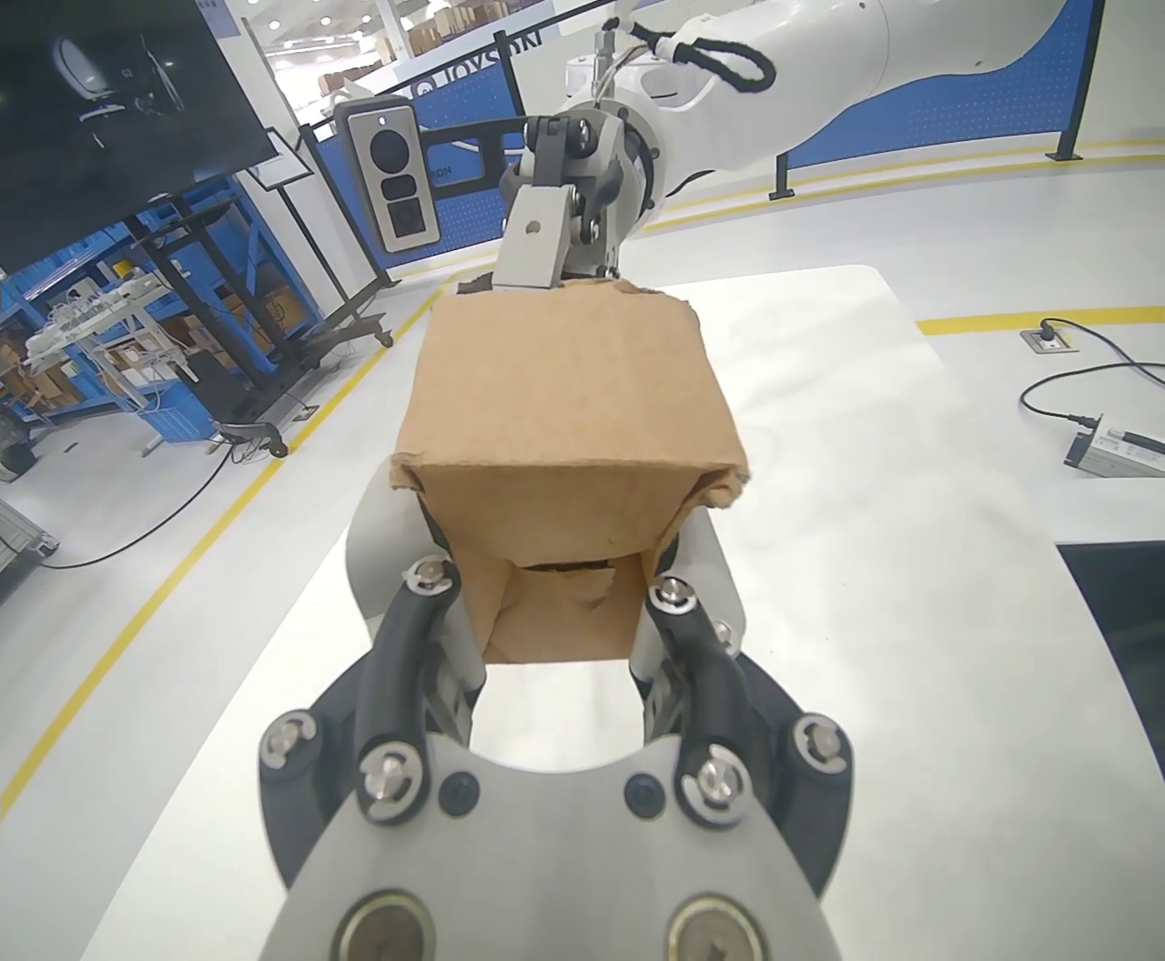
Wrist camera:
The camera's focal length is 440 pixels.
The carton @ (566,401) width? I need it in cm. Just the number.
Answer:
6
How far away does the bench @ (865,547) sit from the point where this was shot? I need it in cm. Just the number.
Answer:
31
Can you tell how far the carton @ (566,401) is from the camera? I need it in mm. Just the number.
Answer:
84
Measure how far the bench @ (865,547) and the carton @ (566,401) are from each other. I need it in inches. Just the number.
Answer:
13
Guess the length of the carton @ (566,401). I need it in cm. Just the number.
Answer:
10
